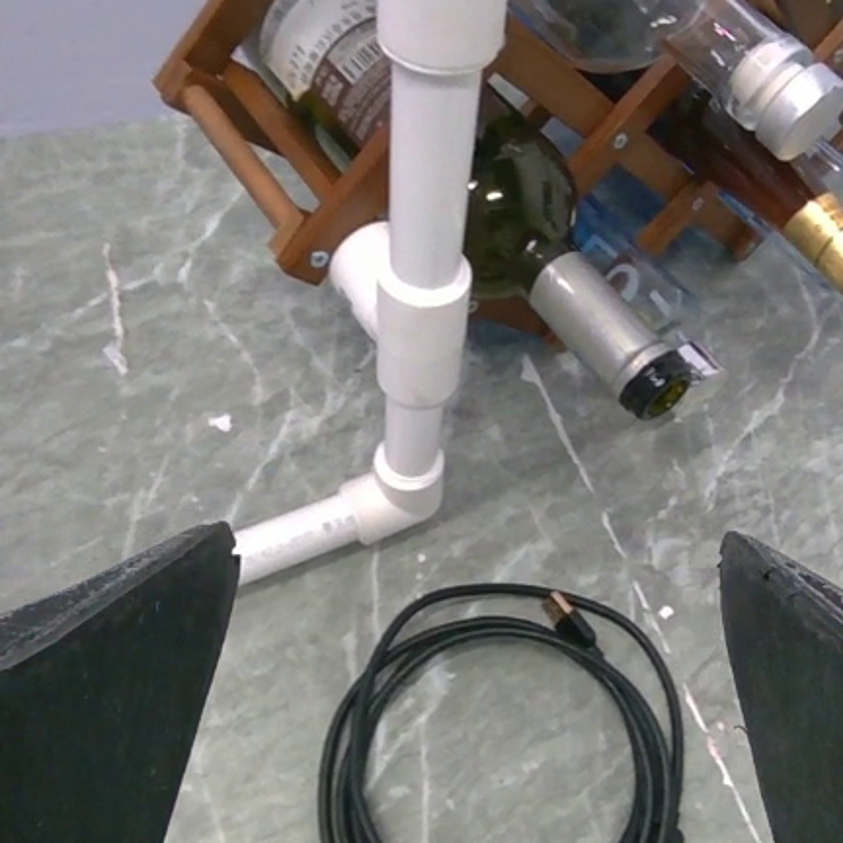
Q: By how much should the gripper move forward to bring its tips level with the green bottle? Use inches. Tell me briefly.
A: Still 11 inches.
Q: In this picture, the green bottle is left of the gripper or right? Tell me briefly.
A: The green bottle? left.
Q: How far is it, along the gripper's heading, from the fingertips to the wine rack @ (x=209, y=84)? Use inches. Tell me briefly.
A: Still 11 inches.
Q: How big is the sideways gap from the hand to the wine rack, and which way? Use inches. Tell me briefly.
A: Something like 5 inches left.
